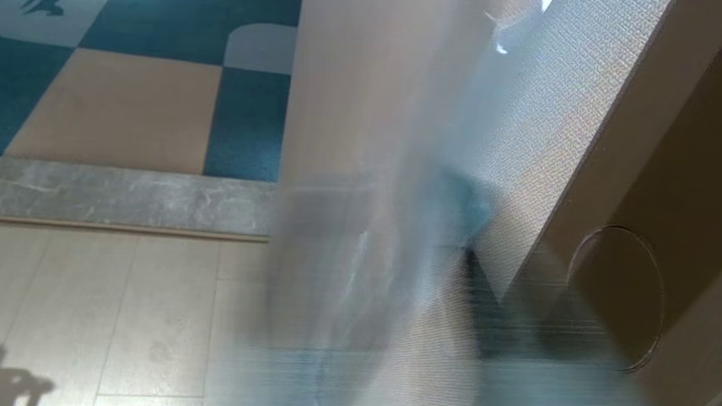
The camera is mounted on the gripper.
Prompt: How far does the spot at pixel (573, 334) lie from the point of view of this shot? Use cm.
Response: Around 14.6 cm.

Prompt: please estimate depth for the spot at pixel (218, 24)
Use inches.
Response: Depth: 91.5 in.

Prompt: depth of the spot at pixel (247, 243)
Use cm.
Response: About 136.0 cm.

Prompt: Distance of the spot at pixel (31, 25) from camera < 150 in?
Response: Yep.

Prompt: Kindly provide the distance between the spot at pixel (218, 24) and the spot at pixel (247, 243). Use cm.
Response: Roughly 133.6 cm.

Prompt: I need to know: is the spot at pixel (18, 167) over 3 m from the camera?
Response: Nope.

